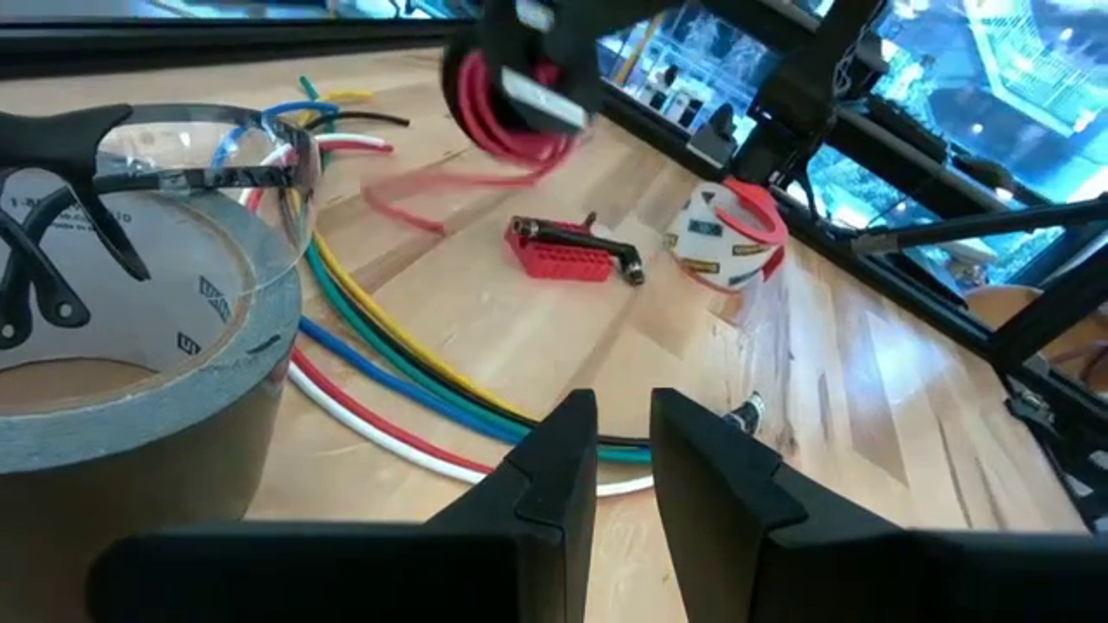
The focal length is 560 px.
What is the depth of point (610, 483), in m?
0.252
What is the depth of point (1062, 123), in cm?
273.0
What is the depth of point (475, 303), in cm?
30.5
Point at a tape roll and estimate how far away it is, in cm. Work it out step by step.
Pixel: (724, 236)
Edge pixels: (686, 204), (769, 261)
Size in the image = sqrt((769 - 686)^2 + (261 - 204)^2) = 101 px
Physical size ≈ 8.0 cm
Distance from the camera = focal length * physical size / size in the image = 560 * 8.0 / 101 = 44.4 cm
